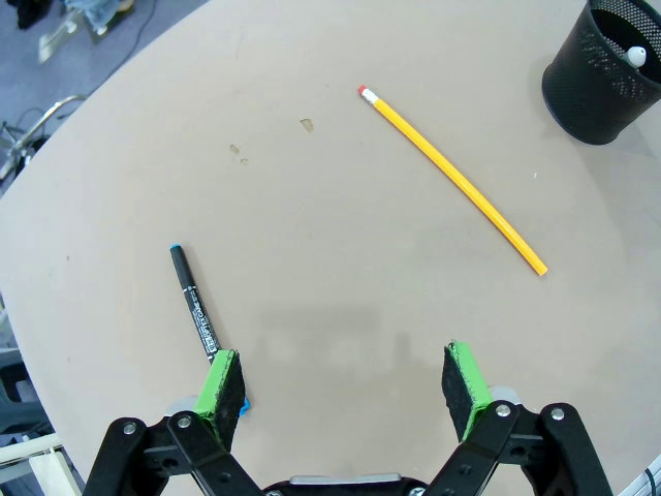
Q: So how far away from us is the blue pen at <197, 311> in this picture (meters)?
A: About 0.25 meters.
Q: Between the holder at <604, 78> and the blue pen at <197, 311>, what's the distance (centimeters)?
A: About 31 centimeters.
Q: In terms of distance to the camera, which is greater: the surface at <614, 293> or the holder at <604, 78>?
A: The surface at <614, 293>.
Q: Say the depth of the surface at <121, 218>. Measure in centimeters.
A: About 28 centimeters.
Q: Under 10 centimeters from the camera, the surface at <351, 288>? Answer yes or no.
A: No.
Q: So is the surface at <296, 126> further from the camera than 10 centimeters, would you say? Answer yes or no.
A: Yes.
